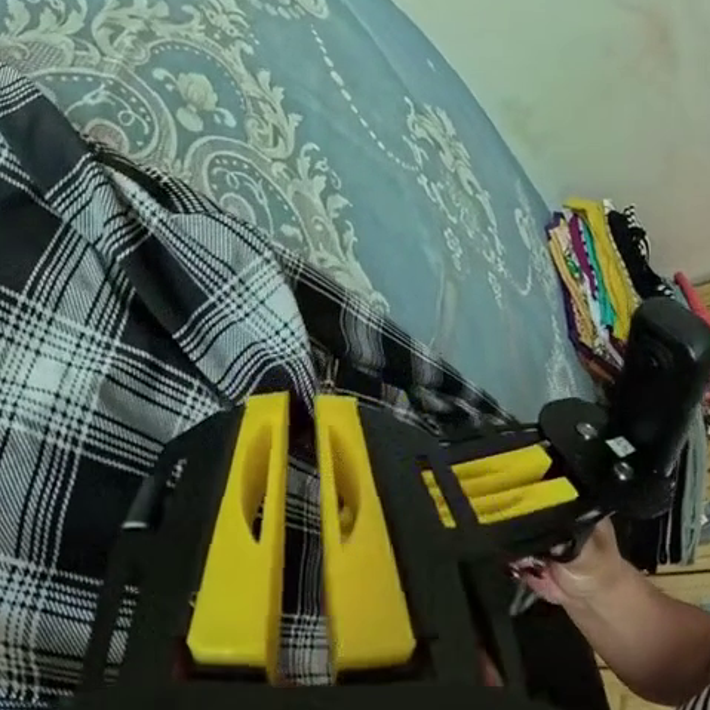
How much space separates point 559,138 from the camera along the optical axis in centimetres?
126.3

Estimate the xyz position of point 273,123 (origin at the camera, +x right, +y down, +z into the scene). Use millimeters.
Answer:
(-77, -242, 395)

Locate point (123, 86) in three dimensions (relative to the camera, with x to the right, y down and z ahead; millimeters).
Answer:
(-173, -222, 263)

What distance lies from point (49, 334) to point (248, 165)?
0.798ft

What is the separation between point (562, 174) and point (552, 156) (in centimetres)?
9.2

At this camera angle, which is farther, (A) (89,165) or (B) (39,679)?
(A) (89,165)

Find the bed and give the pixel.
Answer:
(206, 31)

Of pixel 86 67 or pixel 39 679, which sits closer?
pixel 39 679

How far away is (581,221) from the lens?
1.237 meters

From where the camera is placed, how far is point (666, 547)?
3.107 ft

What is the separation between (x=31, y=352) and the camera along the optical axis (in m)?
0.166

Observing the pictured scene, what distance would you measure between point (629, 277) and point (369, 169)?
99.6cm

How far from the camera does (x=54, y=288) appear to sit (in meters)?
0.182

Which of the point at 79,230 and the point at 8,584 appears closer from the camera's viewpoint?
the point at 8,584

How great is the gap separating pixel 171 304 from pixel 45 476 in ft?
0.382

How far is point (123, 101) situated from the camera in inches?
10.27

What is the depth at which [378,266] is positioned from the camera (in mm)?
470

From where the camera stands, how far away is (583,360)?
1.263 meters
